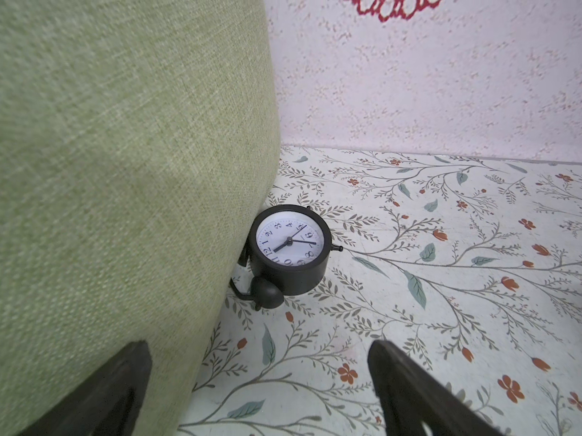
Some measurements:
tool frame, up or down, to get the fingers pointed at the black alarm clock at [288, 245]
down
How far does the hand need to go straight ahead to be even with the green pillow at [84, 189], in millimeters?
15 millimetres
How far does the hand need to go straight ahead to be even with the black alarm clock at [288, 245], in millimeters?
154 millimetres
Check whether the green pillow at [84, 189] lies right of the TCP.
no
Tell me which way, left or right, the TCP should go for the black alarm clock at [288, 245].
right
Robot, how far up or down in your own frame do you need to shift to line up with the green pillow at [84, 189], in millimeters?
58 millimetres up
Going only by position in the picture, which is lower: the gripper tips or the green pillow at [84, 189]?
the gripper tips
